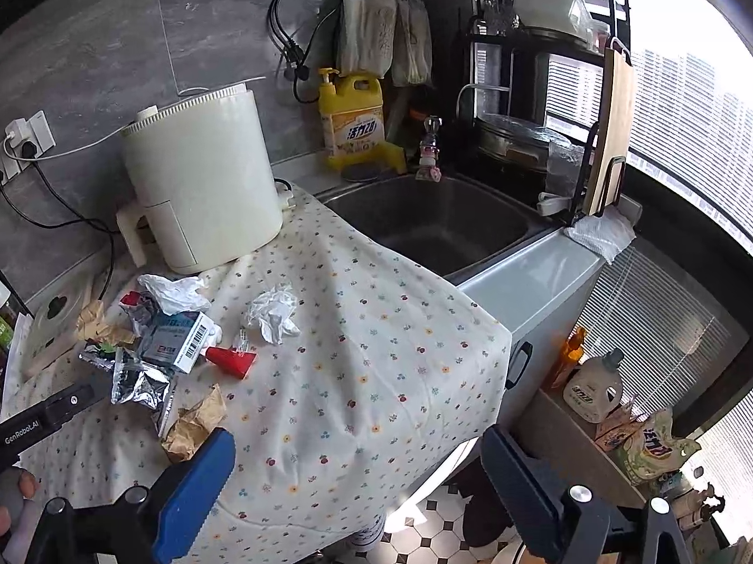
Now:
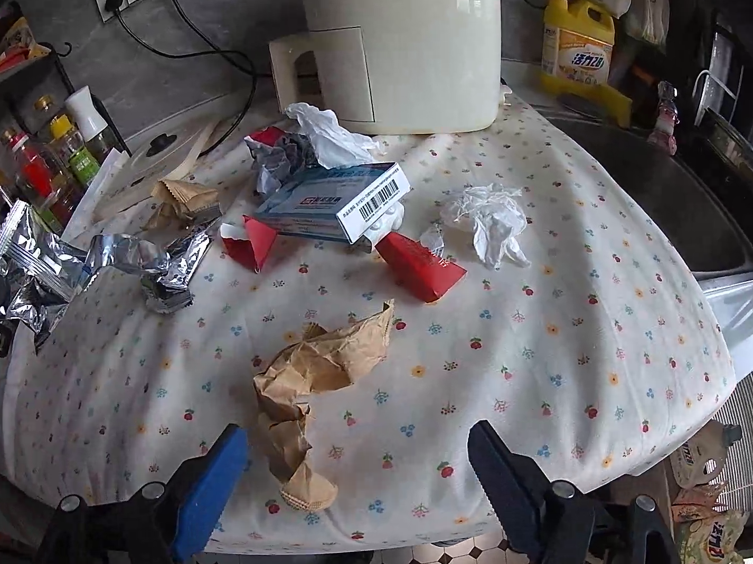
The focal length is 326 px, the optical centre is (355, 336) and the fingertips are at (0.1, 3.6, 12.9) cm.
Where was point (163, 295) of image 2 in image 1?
[98, 420]
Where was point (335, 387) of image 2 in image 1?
[204, 438]
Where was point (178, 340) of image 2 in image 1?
[116, 444]
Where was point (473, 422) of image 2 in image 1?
[279, 433]
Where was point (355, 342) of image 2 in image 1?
[202, 411]
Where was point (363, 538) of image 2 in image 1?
[246, 517]
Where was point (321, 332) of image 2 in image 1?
[186, 411]
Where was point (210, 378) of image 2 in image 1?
[141, 459]
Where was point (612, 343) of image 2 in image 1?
[359, 359]
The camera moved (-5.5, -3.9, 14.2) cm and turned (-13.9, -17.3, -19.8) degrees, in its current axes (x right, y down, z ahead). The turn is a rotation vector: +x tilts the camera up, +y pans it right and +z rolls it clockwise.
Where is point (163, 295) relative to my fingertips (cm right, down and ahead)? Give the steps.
In image 1: (98, 420)
Lens distortion: too large to triangulate
Estimated depth: about 20.4 cm
Right of the camera: about -13.8 cm
Down from the camera: about -3.0 cm
From the fingertips = (right, down, depth) - fingertips = (-13.8, -3.0, 20.4) - (0.1, 3.6, 12.9) = (-13.9, -6.6, 7.5) cm
Between the fingers? no
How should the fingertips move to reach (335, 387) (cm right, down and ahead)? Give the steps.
In image 1: (204, 438)
Lens distortion: too large to triangulate
Estimated depth: about 16.2 cm
Right of the camera = (x - centre x) * depth / focal length = (335 - 355) * 16.2 / 326 = -1.0 cm
Down from the camera = (y - centre y) * depth / focal length = (387 - 336) * 16.2 / 326 = 2.5 cm
From the fingertips = (right, down, depth) - fingertips = (-1.0, 2.5, 16.2) - (0.1, 3.6, 12.9) = (-1.1, -1.1, 3.3) cm
Between the fingers? no
